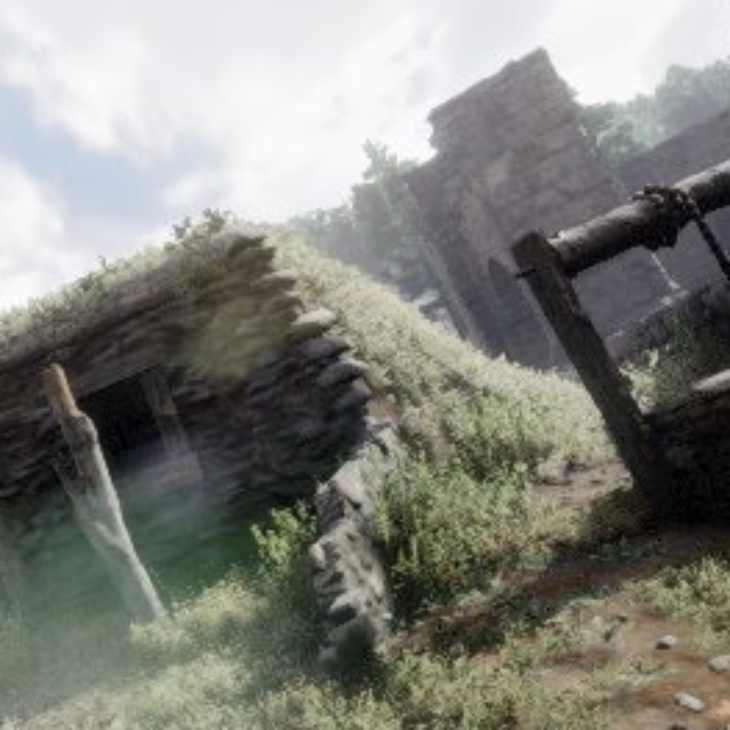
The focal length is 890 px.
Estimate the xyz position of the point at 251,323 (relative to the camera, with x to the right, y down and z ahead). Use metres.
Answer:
(-1.06, -0.36, 7.88)

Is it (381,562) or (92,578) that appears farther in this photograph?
(92,578)

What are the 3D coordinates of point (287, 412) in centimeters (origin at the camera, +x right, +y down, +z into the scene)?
(-73, 43, 784)

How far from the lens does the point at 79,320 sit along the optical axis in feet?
27.1

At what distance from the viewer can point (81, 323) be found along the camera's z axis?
27.1 feet

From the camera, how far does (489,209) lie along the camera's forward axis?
24551mm

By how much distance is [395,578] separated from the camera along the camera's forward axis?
5.61 m

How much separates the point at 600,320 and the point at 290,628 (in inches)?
752

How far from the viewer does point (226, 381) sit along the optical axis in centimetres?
800

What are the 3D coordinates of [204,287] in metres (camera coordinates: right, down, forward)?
(-1.46, -0.68, 7.77)

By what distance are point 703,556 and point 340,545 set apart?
5.96 feet

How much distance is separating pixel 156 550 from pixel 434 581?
3513 mm

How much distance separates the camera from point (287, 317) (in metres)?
7.84

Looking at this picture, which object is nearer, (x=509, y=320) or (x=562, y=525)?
(x=562, y=525)

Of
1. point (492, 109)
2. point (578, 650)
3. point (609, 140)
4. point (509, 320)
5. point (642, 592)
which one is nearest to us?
point (578, 650)

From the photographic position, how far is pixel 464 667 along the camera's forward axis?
14.4ft

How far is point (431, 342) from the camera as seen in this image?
10.4m

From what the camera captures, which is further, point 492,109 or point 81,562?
point 492,109

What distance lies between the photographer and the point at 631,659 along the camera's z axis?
13.2 feet

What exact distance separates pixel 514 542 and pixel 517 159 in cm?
1954

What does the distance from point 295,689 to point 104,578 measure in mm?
4065

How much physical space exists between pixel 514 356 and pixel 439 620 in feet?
82.7

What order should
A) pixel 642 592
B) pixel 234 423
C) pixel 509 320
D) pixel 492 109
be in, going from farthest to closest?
pixel 492 109, pixel 509 320, pixel 234 423, pixel 642 592
